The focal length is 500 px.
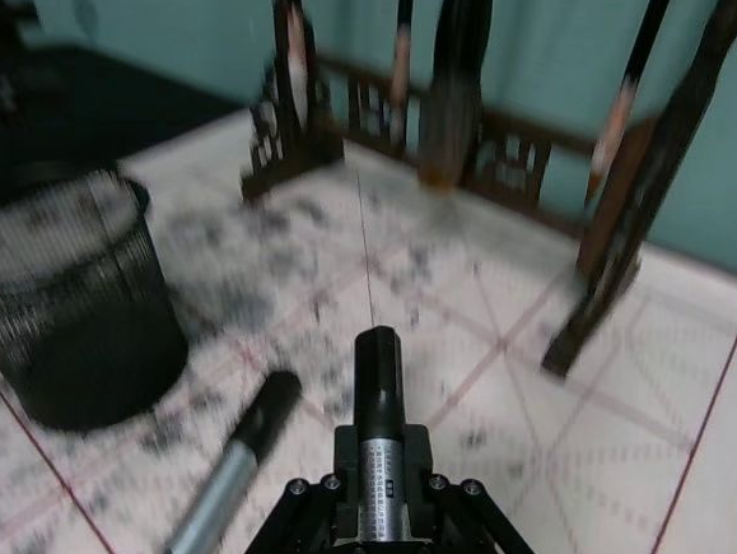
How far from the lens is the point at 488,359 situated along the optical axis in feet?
0.893

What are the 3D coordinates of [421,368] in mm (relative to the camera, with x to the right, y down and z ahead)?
(28, 49, 267)

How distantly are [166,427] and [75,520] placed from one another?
5.1cm

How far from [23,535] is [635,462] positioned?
0.263m

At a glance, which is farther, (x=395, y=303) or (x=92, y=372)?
(x=395, y=303)

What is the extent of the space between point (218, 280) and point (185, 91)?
1.150 ft

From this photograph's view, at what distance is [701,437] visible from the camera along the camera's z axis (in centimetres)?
23.7

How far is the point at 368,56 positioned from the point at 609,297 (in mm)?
294

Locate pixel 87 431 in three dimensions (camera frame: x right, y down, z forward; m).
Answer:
(-0.133, 0.073, 0.231)

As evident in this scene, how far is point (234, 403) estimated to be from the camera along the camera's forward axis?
0.248 meters

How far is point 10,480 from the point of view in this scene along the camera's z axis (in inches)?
8.41

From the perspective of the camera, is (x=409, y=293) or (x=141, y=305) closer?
(x=141, y=305)

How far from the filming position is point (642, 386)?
0.259m

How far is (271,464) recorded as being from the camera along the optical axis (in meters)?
0.224

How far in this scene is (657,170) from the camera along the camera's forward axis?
0.726 feet

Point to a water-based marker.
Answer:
[377, 422]

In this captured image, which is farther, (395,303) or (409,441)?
(395,303)

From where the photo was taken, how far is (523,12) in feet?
1.121
